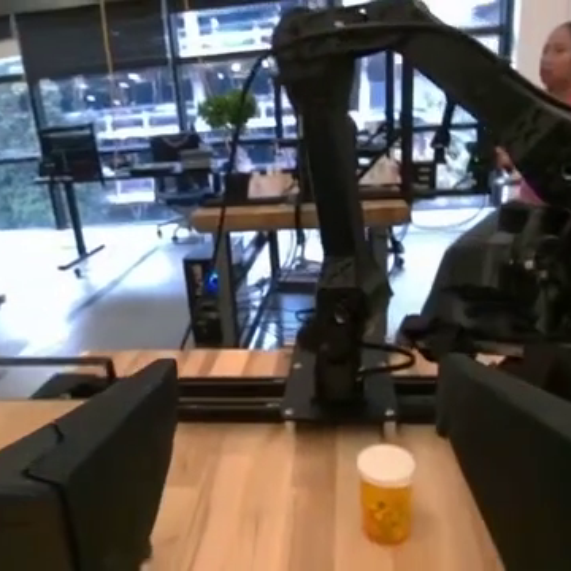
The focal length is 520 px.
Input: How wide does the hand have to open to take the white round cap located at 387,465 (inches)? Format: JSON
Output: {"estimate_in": 1.8}
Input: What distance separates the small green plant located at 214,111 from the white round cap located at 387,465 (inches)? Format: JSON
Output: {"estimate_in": 69.4}
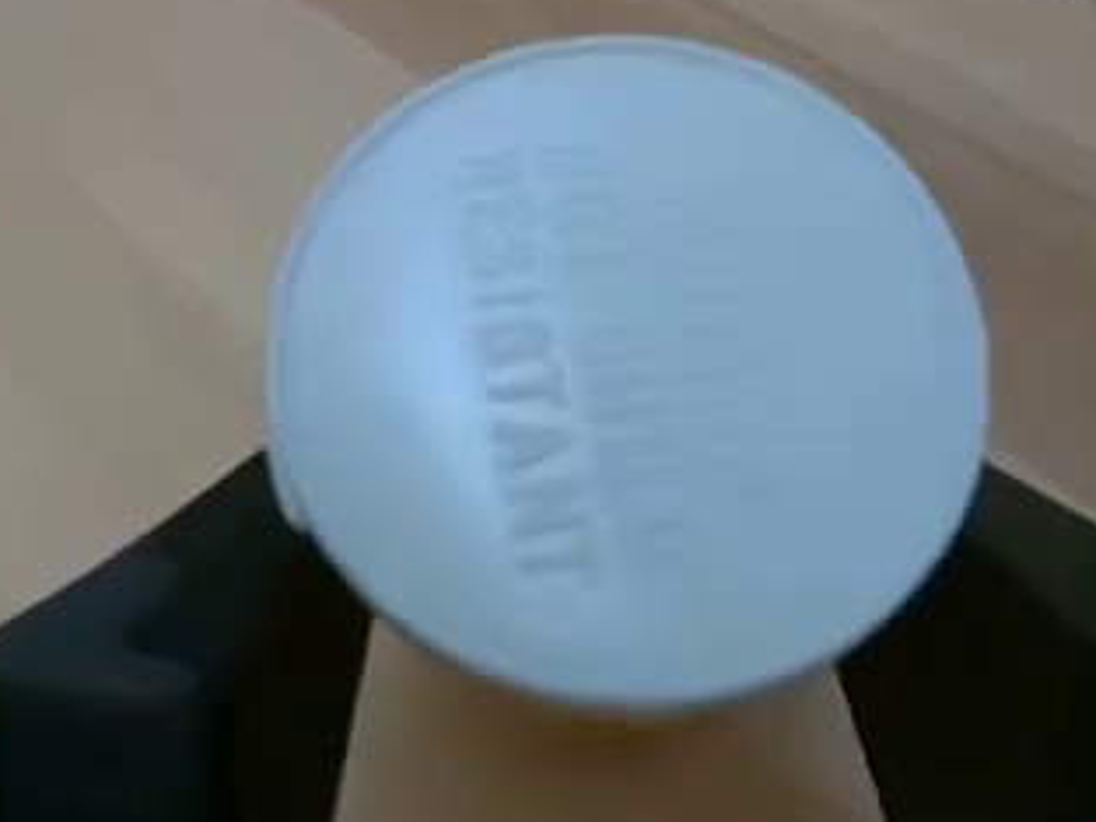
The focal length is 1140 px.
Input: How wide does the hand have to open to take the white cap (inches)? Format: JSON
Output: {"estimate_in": 1.8}
